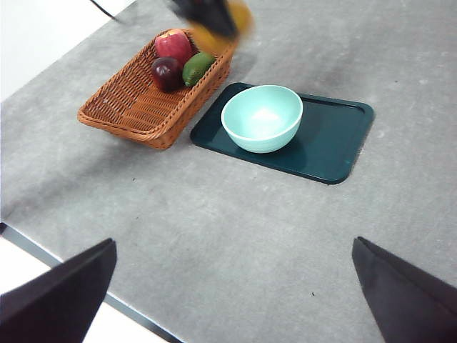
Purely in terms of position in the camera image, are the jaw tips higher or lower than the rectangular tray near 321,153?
The jaw tips are lower in the camera image.
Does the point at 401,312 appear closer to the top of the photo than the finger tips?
No.
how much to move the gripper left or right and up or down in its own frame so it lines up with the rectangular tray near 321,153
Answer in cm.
Move 12.7 centimeters to the right and 7.5 centimeters down.
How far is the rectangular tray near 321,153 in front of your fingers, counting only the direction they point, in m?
The rectangular tray near 321,153 is 0.341 meters ahead.
